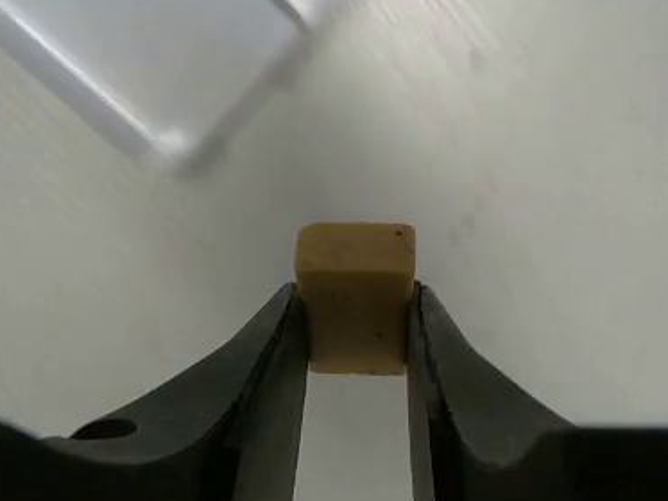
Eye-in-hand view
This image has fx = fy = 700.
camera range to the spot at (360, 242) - 13.4 cm
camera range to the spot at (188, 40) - 27.4 cm
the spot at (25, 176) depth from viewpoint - 29.3 cm
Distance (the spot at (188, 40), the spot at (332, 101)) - 6.0 cm
